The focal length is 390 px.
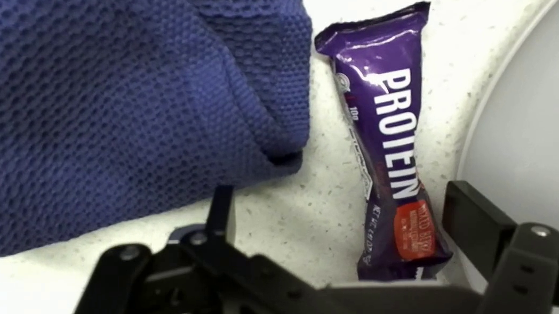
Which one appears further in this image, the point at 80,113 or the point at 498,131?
the point at 498,131

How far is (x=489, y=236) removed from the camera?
133mm

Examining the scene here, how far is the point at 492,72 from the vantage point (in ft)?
0.624

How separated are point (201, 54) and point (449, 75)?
118 millimetres

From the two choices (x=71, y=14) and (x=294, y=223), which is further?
(x=294, y=223)

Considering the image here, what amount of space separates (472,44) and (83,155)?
0.189 m

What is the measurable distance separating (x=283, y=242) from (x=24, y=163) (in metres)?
0.136

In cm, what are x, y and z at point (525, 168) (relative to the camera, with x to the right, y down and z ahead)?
(12.6, 0.6, 20.4)

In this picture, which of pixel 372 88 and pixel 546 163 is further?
pixel 546 163

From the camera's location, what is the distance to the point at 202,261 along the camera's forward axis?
10.1 cm

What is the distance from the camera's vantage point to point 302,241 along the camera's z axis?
224mm

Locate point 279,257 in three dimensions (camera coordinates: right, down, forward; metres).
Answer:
(0.000, 0.059, 0.228)

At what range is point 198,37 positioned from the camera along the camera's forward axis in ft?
0.512

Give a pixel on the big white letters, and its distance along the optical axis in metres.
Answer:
(398, 128), 0.170 metres

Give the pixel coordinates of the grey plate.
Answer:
[545, 117]

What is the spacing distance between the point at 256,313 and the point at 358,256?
152mm

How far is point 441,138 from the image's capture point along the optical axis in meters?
0.202

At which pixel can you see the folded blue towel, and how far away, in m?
[124, 101], 0.171 m

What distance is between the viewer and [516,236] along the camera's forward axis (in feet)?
0.366

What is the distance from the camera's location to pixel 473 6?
17.9 centimetres
